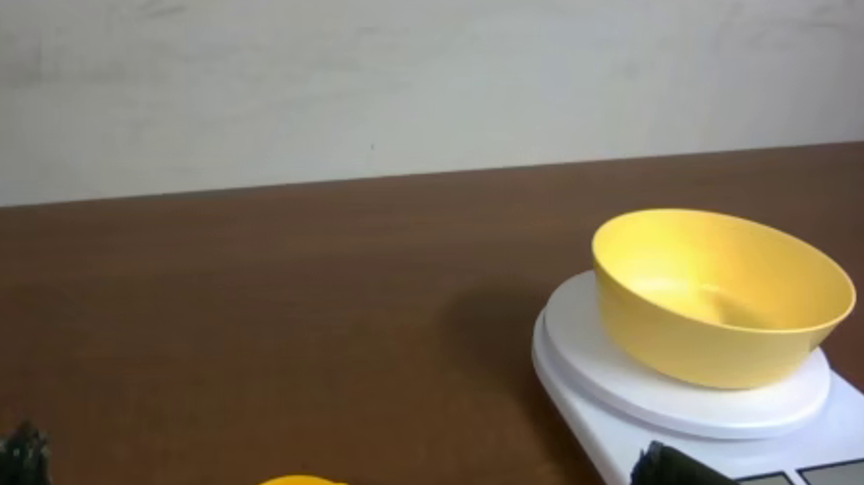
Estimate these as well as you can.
> If this photo were flipped vertically, which side would the bowl seen at (723, 296) be on, left or right? Format: JSON
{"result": "right"}
> Suppose you stand behind the camera facing the same way. Which shoulder, left or right, is the bowl seen at (723, 296) farther from? Format: JSON
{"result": "left"}
> Suppose the white scale seen at (797, 435) moved straight down the image without any sideways drift. Would it end up in the right half of the frame? Format: JSON
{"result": "yes"}
